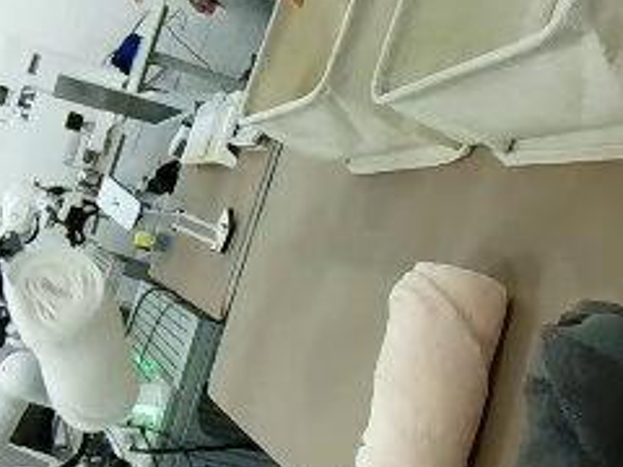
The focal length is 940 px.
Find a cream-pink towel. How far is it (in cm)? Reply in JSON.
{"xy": [421, 421], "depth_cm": 59.3}
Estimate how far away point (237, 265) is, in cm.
220.7
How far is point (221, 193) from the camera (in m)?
2.558
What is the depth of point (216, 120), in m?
2.617
